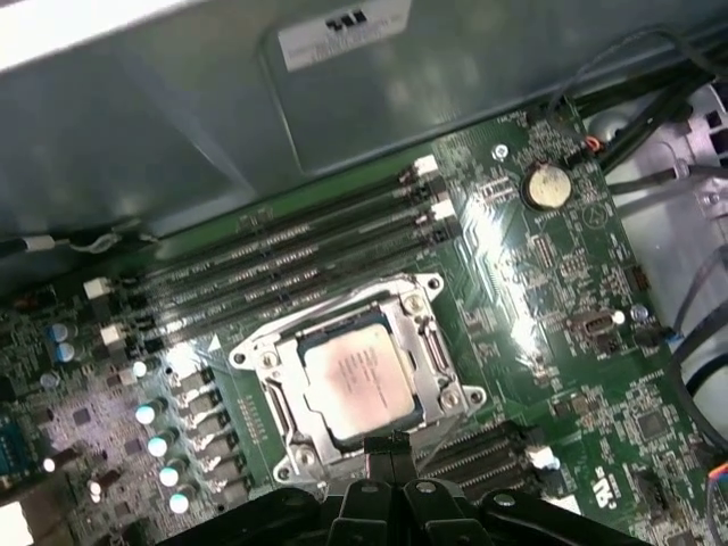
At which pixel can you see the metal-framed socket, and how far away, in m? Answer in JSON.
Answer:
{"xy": [270, 360], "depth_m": 0.199}

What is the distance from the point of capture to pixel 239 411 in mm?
203

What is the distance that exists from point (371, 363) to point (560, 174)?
0.400ft

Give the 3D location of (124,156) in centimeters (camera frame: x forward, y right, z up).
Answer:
(11.8, -6.3, 3.2)

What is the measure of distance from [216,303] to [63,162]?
0.102m

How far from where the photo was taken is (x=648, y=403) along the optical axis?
0.212m

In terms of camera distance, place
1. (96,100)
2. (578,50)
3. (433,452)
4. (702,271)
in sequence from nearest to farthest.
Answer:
1. (96,100)
2. (578,50)
3. (433,452)
4. (702,271)

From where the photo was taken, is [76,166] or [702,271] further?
[702,271]

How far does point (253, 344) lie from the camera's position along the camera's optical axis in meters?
0.203

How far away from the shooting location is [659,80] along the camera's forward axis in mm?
232

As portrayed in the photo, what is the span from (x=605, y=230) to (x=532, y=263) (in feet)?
0.129

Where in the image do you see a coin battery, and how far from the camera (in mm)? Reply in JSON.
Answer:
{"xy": [546, 185], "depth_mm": 206}

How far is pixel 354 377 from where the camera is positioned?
0.198 m

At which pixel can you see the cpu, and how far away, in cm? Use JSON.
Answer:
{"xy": [358, 381], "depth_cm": 19.8}

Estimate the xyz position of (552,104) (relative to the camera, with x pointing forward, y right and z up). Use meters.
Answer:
(0.193, 0.082, 0.075)

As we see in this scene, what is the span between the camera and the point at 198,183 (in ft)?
0.533

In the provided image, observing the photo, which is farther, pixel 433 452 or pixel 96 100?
pixel 433 452

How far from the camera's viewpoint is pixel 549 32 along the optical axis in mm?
142

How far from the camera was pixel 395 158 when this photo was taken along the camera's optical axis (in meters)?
0.206

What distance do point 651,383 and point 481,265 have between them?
3.91 inches
